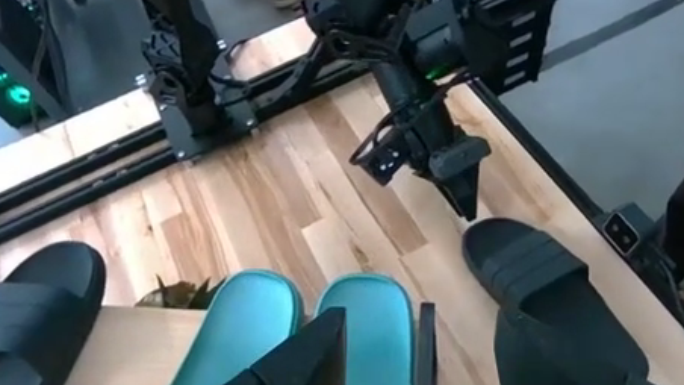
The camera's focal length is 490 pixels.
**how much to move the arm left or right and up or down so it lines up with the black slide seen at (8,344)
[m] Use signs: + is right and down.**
[-0.301, 0.141]

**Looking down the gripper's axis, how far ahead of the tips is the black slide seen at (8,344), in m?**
0.226

